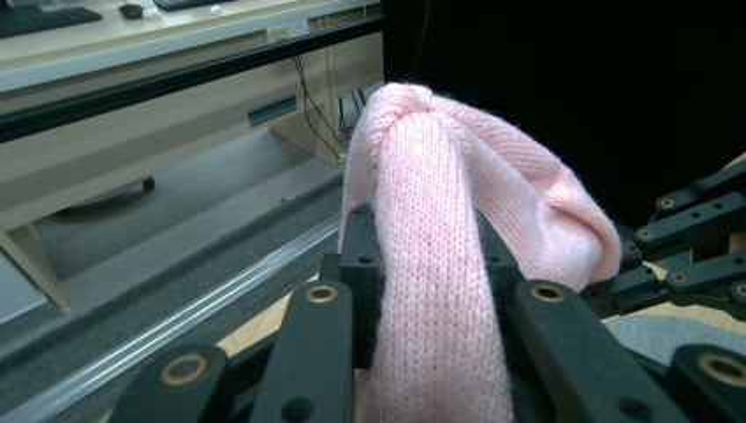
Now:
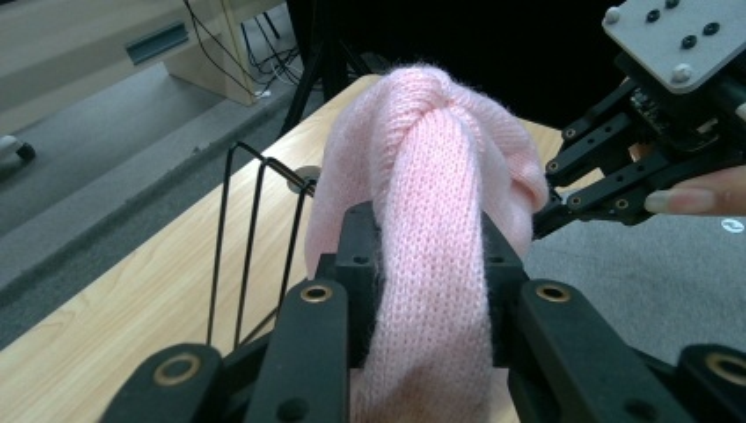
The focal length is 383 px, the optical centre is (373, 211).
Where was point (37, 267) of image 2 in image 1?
[142, 284]
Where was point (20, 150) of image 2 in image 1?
[145, 181]
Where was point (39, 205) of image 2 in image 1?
[151, 230]
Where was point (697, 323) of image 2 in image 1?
out of view
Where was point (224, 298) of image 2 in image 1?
hidden
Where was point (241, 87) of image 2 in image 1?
[330, 149]
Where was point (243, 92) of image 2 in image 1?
[330, 153]
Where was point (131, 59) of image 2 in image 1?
[249, 121]
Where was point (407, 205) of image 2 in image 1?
moved
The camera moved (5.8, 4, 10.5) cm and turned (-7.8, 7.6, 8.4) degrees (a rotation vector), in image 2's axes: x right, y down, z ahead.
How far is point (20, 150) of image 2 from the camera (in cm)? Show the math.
Match in image 1: (145, 181)
Lens distortion: small
With the camera's turn undone = (145, 181) rotated by (7.8, -7.6, -8.4) degrees = (59, 164)
Parallax in x = 59 - 20 = 39 px
Pixels from centre = 59 - 373 = -314 px
Depth = (focal length · move right - pixels from centre · move ahead) / parallax = (383 · 5.8 - (-314) · 10.5) / 39 = (2221.4 - (-3297)) / 39 = 5518.4 / 39 = 141.5 cm
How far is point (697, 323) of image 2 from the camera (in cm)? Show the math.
Match in image 1: out of view, so can't triangulate
Estimated depth ≈ 31.7 cm
